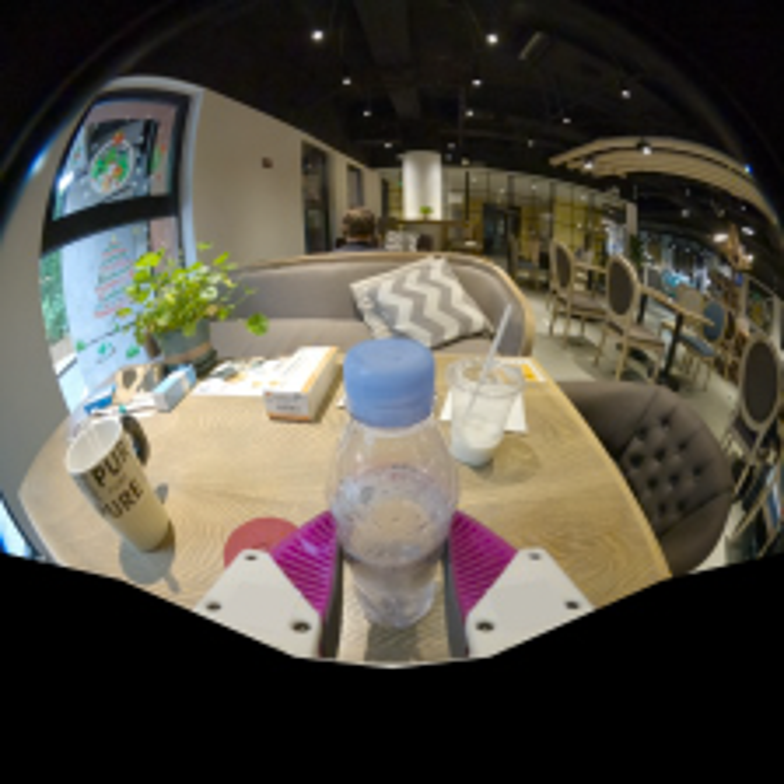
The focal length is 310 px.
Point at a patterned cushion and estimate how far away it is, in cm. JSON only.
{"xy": [421, 302], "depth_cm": 121.6}
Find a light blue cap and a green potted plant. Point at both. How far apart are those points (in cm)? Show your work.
Light blue cap: at (390, 379), depth ≈ 8.7 cm
Green potted plant: at (176, 309), depth ≈ 48.3 cm
Difference across the image ≈ 46.4 cm
Depth difference = 48.3 - 8.7 = 39.6 cm
Distance = √(difference across the image² + depth difference²) = √(46.4² + 39.6²) = 61.0 cm
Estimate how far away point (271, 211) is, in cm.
238.2
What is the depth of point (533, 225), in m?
5.244
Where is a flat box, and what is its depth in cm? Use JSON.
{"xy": [288, 379], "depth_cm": 44.0}
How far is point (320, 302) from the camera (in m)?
1.491
